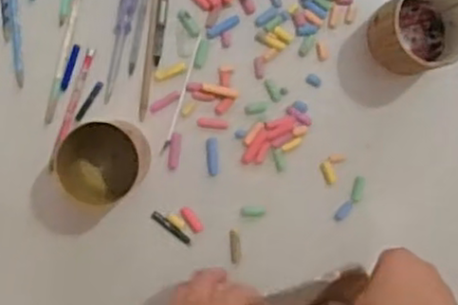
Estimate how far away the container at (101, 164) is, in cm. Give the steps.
Endpoints: (53, 164), (150, 164)
True size ~ 9.1 cm
Size in pixels = 150 - 53 = 97 px
Focal length ~ 690 px
Depth = focal length * true size / size in pixels = 690 * 9.1 / 97 = 64.7 cm
